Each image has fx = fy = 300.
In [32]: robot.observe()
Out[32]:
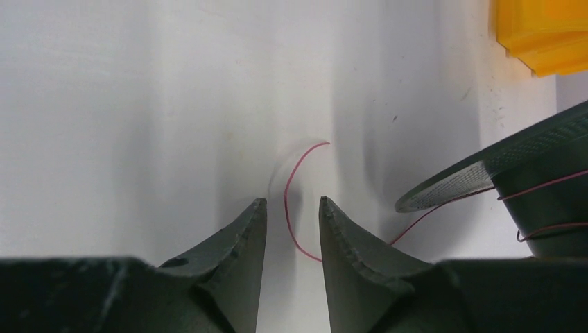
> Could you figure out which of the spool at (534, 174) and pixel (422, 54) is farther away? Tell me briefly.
The farther one is pixel (422, 54).
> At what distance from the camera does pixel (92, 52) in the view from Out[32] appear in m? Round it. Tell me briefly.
Estimated at 0.11 m.
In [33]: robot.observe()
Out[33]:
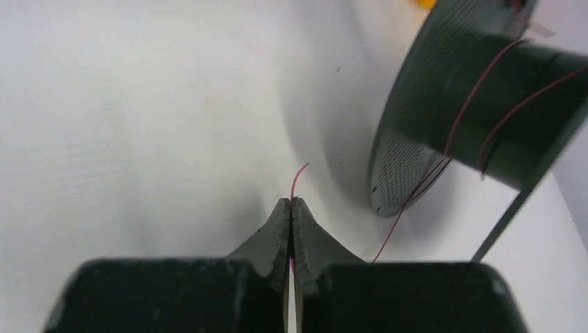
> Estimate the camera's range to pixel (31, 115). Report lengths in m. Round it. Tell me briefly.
Close to 0.13 m.
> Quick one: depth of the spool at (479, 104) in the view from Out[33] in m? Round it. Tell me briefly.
Somewhere near 0.17 m.
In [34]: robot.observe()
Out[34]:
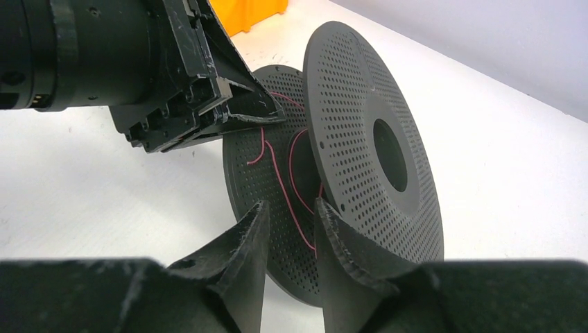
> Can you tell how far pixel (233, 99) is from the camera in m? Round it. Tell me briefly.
0.18 m from the camera.
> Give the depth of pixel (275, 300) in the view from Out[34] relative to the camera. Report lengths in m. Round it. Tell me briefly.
It's about 0.25 m away.
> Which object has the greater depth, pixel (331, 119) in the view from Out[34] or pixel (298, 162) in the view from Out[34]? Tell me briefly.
That's pixel (298, 162) in the view from Out[34].
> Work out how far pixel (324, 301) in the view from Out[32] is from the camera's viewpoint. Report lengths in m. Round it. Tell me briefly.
Looks like 0.18 m.
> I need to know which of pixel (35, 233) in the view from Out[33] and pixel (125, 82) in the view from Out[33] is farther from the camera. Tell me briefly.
Pixel (125, 82) in the view from Out[33] is further away.
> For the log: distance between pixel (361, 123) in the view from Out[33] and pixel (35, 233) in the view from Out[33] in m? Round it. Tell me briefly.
About 0.22 m.
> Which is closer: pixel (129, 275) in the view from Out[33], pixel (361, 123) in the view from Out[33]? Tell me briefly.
Closer: pixel (129, 275) in the view from Out[33]
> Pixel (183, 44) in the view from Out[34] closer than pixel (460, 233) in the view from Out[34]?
Yes
